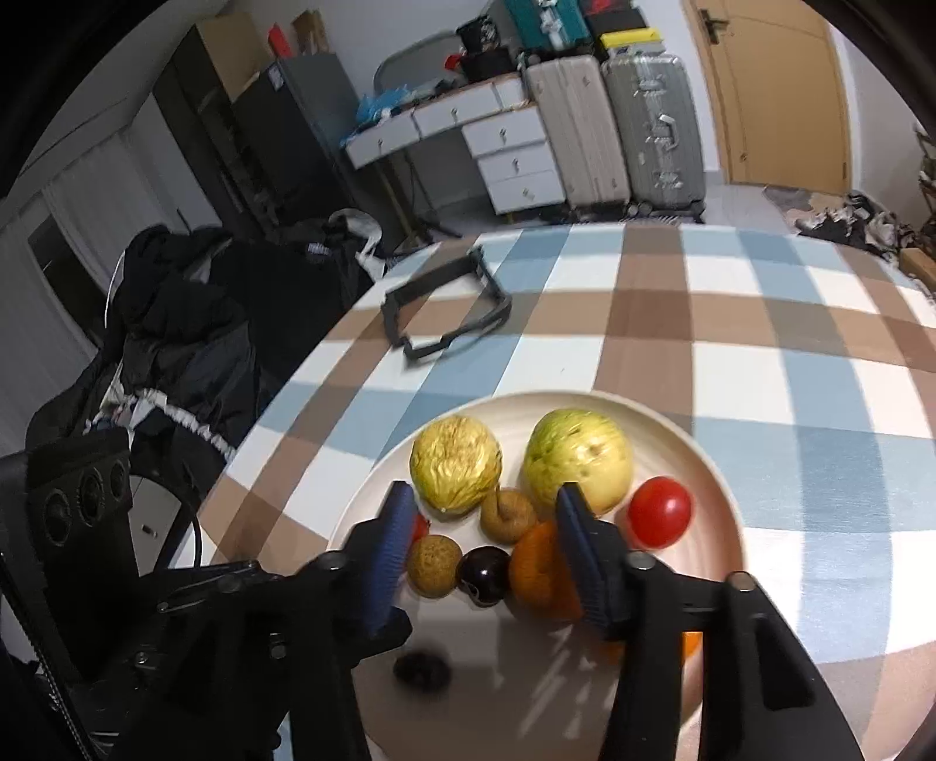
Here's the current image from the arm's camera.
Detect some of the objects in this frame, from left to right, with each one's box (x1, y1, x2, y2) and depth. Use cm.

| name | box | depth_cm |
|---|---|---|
| white round plate | [329, 392, 745, 761] | 11.8 |
| white desk | [346, 74, 566, 213] | 122.8 |
| dark purple grape | [393, 651, 452, 694] | 13.4 |
| dark purple grape | [456, 546, 510, 607] | 14.0 |
| orange fruit | [509, 520, 583, 621] | 11.8 |
| silver suitcase | [526, 56, 631, 207] | 106.0 |
| red cherry tomato | [619, 477, 693, 550] | 12.6 |

